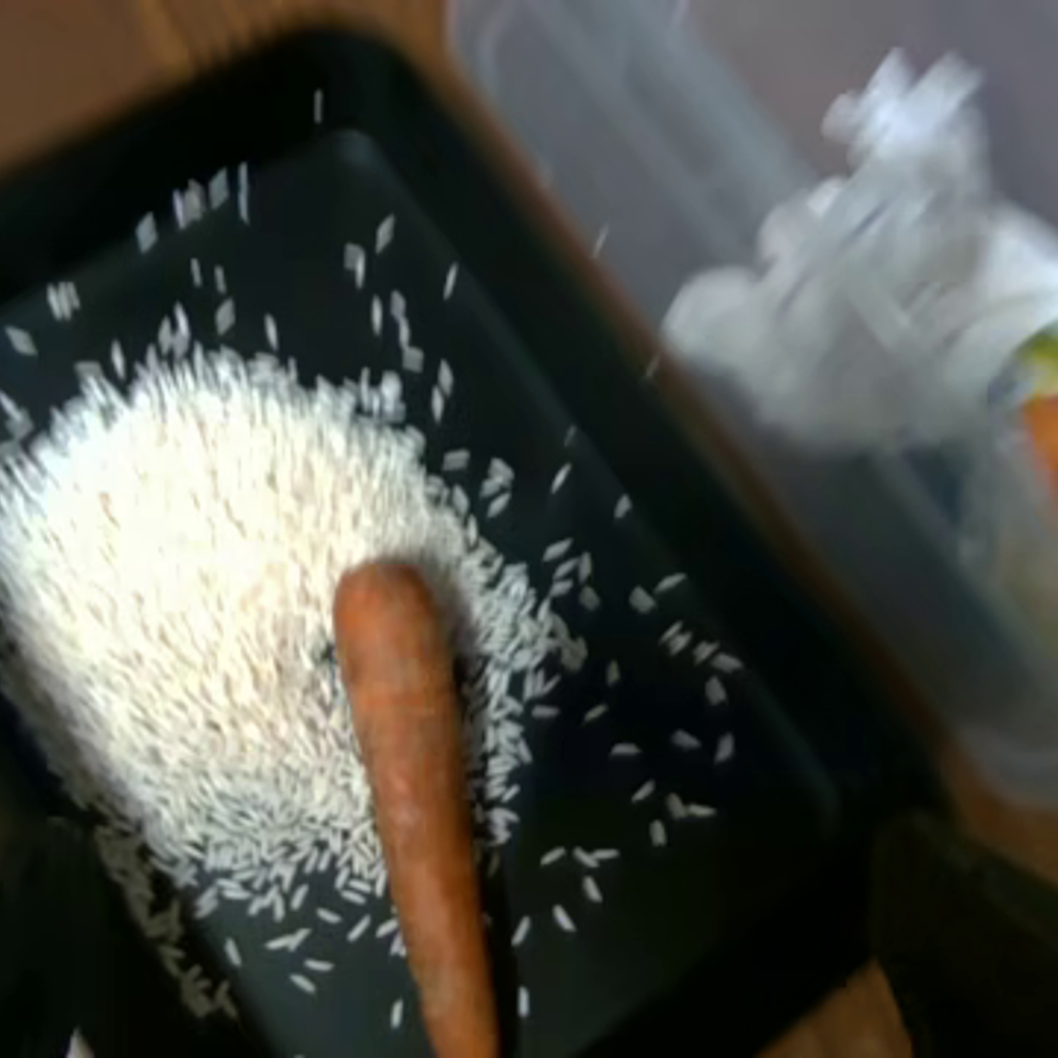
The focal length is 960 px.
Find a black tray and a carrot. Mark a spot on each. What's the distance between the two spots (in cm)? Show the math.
Black tray: at (721, 938), depth ≈ 24.5 cm
Carrot: at (389, 633), depth ≈ 22.7 cm
Difference in the image plane ≈ 11.7 cm
Depth difference = 24.5 - 22.7 = 1.8 cm
Distance = √(difference in the image plane² + depth difference²) = √(11.7² + 1.8²) = 11.8 cm
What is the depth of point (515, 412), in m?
0.273
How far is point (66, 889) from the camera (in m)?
0.089
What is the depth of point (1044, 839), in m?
0.263
